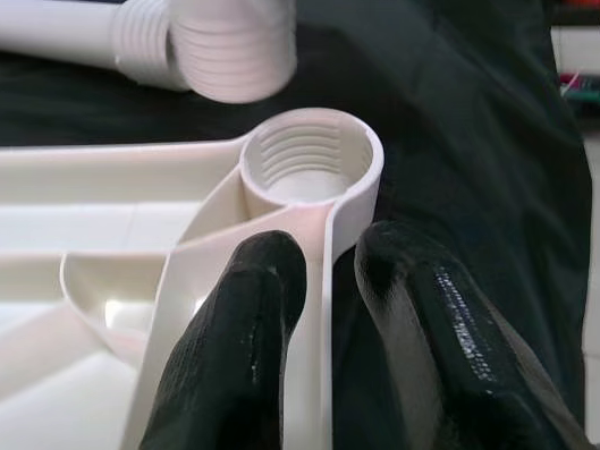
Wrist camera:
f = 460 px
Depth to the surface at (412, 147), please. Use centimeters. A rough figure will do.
~22 cm
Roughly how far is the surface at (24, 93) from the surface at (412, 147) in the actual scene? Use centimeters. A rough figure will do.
~21 cm
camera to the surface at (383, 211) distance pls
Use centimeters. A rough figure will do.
~19 cm
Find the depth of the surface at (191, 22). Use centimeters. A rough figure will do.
~14 cm
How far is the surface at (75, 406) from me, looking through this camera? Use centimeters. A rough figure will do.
~14 cm
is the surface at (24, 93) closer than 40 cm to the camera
yes
